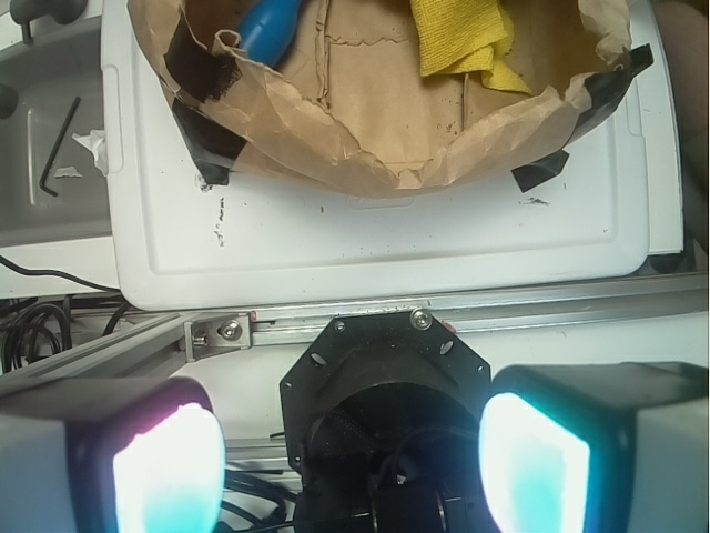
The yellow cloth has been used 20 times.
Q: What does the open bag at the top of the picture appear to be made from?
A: It seems to be made of brown paper.
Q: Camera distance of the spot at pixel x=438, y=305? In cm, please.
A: 29.6
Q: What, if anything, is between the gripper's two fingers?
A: The gripper isn't holding anything; its fingers are apart.
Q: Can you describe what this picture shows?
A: A robot gripper with two glowing fingers is seen above a workspace with metal rails, black cables, and a white plastic lid or bin on which an open, taped container holds a blue object and a yellow cloth.
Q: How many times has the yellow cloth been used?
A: 20 times
